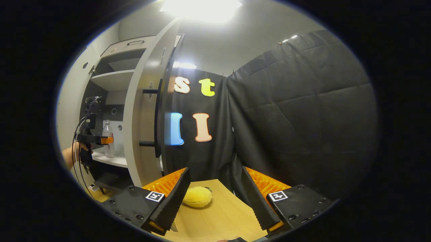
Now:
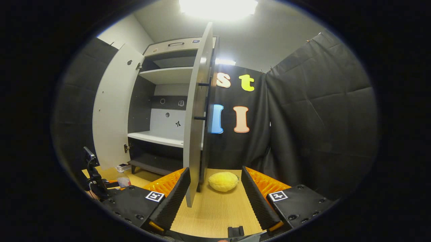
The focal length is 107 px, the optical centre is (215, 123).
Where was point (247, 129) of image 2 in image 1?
[209, 138]
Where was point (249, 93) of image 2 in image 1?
[209, 99]
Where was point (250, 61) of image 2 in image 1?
[211, 64]
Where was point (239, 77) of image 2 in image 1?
[199, 81]
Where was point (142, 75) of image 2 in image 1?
[94, 80]
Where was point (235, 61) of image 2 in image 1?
[196, 65]
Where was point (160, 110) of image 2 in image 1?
[112, 122]
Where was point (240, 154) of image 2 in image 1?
[205, 164]
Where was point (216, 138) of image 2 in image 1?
[176, 150]
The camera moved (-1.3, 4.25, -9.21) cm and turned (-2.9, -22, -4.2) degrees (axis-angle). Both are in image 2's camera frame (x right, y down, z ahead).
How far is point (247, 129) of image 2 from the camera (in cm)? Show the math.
Match in image 1: (209, 138)
Lens distortion: small
Corrected for the turn = (209, 138) rotated by (2.9, 22, 4.2) degrees = (250, 134)
Parallax in y = 134 - 129 = 5 px, too small to triangulate
Depth ~ 106.7 cm
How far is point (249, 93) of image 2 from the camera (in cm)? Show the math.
Match in image 1: (209, 99)
Lens distortion: too large to triangulate
Depth ~ 111.2 cm
